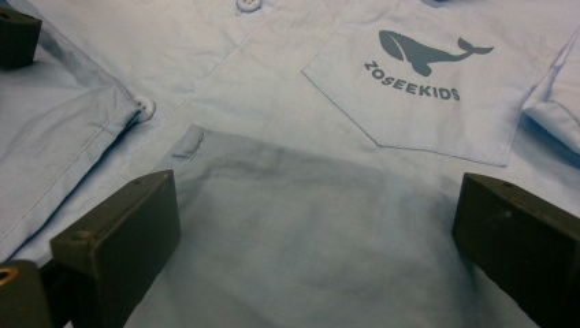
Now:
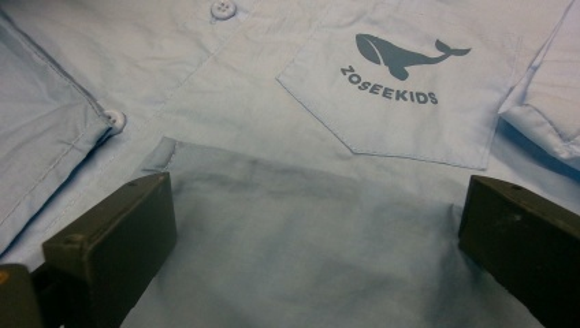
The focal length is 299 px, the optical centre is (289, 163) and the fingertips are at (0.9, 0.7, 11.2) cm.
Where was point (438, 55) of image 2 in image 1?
[461, 52]
